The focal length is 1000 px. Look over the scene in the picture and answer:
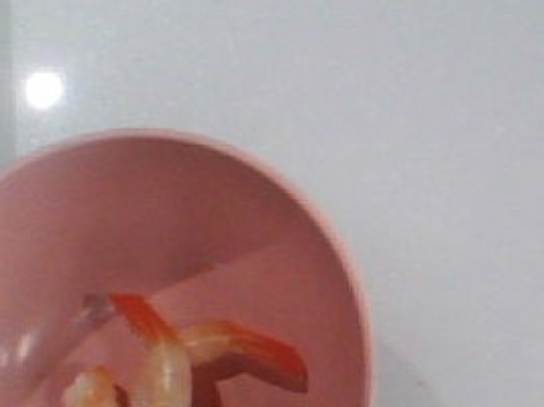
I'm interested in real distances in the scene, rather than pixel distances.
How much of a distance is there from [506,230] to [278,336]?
8.0 centimetres

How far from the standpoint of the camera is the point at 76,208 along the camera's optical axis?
11.31 inches

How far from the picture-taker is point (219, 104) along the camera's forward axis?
34.1 centimetres

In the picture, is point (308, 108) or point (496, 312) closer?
point (496, 312)

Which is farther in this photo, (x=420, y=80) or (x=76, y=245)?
(x=420, y=80)

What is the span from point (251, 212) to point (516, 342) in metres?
0.09

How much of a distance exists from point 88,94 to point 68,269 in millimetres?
76

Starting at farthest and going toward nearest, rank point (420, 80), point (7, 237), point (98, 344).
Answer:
point (420, 80) > point (98, 344) > point (7, 237)

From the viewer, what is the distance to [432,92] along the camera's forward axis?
1.101 ft

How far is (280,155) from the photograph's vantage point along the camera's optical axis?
1.095ft

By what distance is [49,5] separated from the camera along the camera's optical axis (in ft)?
1.18

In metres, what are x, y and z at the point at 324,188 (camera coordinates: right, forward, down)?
(0.017, 0.329, -0.005)

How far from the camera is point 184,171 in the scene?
28.2 centimetres

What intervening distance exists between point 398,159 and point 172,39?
89 mm

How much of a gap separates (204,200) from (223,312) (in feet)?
0.12

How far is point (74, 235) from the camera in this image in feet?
0.96

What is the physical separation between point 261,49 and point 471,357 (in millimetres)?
124

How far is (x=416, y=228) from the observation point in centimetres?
32.1

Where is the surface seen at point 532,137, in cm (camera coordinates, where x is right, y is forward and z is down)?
(8.1, 32.7, -2.0)

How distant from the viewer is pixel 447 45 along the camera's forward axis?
340mm

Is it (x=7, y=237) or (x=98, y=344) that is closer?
(x=7, y=237)

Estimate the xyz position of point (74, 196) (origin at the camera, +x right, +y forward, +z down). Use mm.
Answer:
(-57, 285, -2)

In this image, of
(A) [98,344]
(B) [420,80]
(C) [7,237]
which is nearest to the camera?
(C) [7,237]
